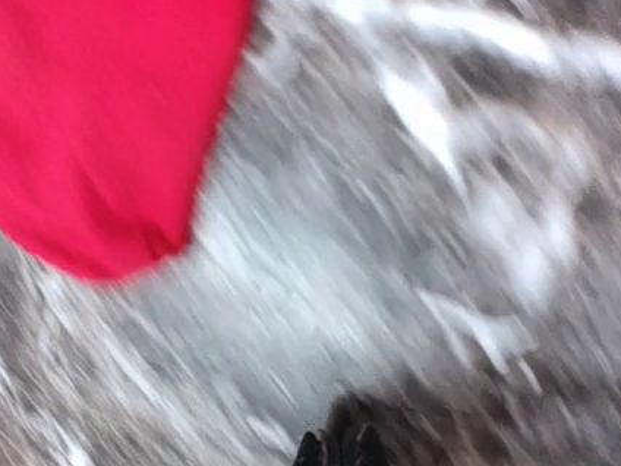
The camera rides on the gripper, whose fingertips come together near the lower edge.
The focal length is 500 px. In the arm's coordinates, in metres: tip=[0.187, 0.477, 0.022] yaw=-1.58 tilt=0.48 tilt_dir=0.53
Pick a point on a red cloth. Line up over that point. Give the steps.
Red cloth: pixel (81, 44)
Going straight down, the gripper lands at: (357, 429)
Gap right in the picture ≈ -0.057 m
Gap up in the picture ≈ 0.075 m
Picture right, in the arm's axes = (cos(yaw), sin(yaw)) = (cos(-1.58), sin(-1.58)) = (-0.009, -1.000)
Picture up, in the arm's axes = (-sin(yaw), cos(yaw)) = (1.000, -0.009)
Move = gap right × picture right + gap up × picture up = -0.057 × (-0.009, -1.000) + 0.075 × (1.000, -0.009) = (0.076, 0.056) m
Goal = tip + move = (0.187, 0.477) + (0.076, 0.056) = (0.263, 0.533) m
Distance to move = √(0.076² + 0.056²) = 0.094 m
Lined up before the move (within 0.02 m)? 0.094 ≥ 0.02, so no
